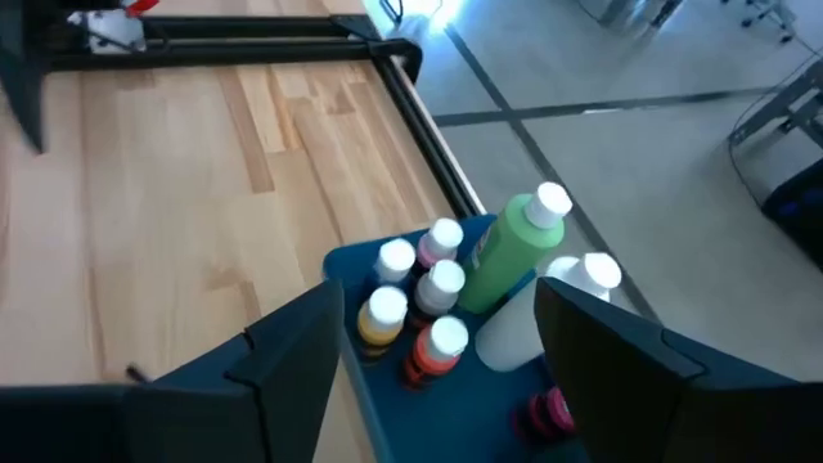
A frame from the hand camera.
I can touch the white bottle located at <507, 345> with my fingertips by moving 2.8 inches right, 6.3 inches down and 7.9 inches forward.
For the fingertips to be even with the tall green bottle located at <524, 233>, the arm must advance 7.6 inches.
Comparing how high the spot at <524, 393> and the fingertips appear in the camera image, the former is lower.
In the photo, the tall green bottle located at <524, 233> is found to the right of the gripper.
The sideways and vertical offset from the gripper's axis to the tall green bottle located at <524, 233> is 2.9 inches right and 2.2 inches down.
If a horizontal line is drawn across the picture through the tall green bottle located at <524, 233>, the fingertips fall below it.
